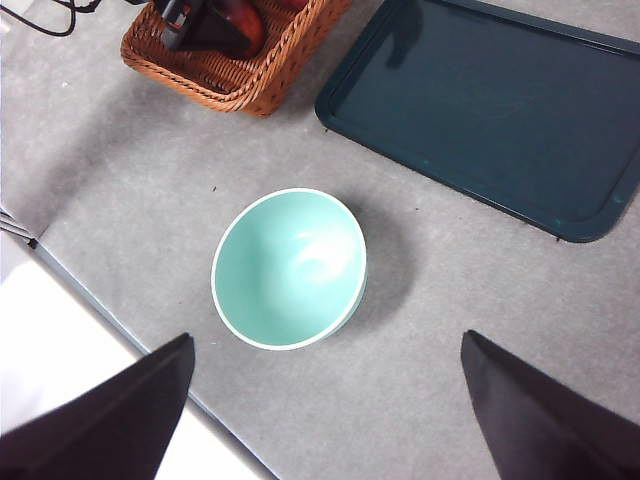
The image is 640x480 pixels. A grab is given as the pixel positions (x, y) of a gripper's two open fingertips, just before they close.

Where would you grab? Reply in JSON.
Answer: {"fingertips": [[249, 354], [288, 293]]}

